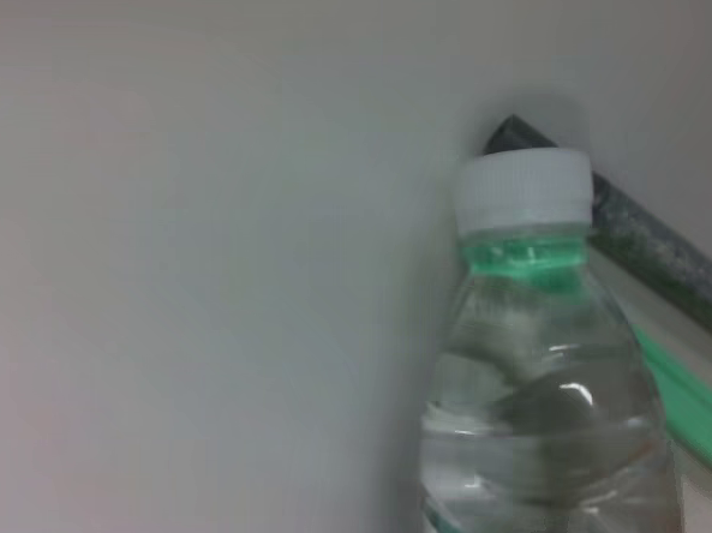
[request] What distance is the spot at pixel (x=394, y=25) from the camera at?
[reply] Approximately 19.5 centimeters.
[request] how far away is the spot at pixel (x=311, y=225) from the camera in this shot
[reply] Approximately 19.2 centimeters.
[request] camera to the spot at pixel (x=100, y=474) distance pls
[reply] Approximately 18.5 centimeters.
